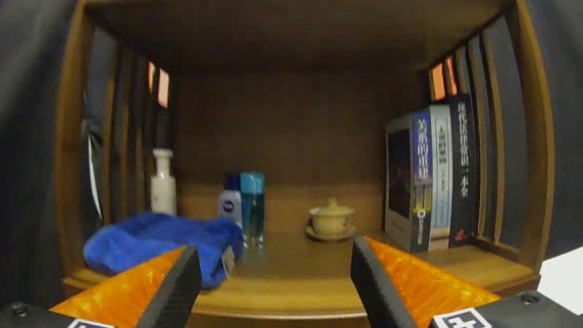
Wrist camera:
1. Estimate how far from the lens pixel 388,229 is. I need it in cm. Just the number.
64.3
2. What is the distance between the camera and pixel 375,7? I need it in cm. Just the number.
40.1
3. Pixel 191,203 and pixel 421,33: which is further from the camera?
pixel 191,203
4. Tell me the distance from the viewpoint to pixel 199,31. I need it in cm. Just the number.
46.6
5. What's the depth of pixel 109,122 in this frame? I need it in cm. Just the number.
47.9
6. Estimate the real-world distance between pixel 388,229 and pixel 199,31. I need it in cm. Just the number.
54.6
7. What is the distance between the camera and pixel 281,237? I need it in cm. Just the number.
65.0
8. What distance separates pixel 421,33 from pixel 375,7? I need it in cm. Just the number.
12.5
